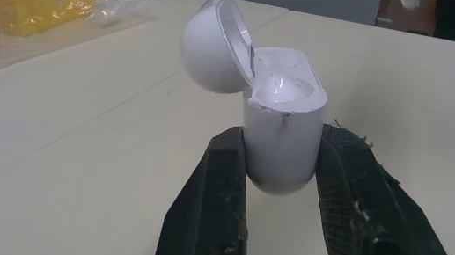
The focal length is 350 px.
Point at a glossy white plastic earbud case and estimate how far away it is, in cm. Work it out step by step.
Position in the image: (285, 99)
Endpoints: (208, 0), (312, 174)
Size in pixels = sqrt((312 - 208)^2 + (174 - 0)^2) = 203 px
True size ≈ 5.0 cm
Distance from the camera = focal length * true size / size in pixels = 350 * 5.0 / 203 = 8.6 cm
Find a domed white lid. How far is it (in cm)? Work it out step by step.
Position in the image: (217, 51)
Endpoints: (200, 9), (234, 92)
Size in pixels = sqrt((234 - 200)^2 + (92 - 9)^2) = 90 px
True size ≈ 2.1 cm
Distance from the camera = focal length * true size / size in pixels = 350 * 2.1 / 90 = 8.2 cm
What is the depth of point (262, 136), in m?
0.08
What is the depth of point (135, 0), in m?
0.54
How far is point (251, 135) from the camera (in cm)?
8.3
